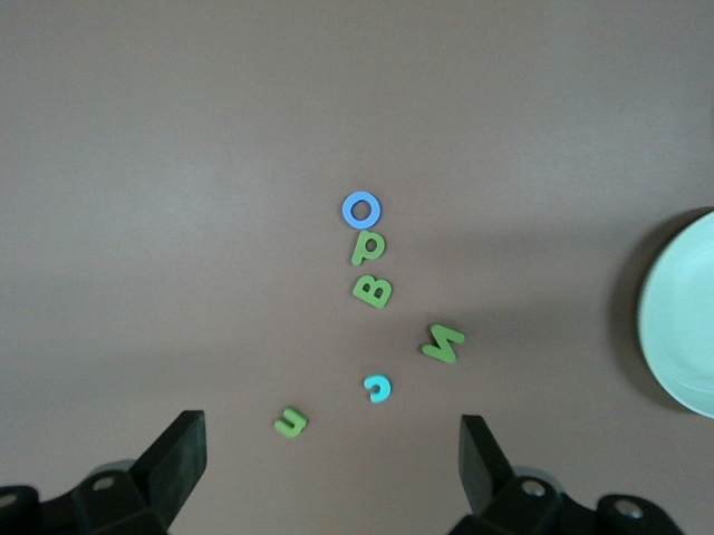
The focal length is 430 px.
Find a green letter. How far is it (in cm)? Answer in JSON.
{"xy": [373, 290], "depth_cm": 39.0}
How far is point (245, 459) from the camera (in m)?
0.413
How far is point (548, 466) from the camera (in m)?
0.420
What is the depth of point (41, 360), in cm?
39.7
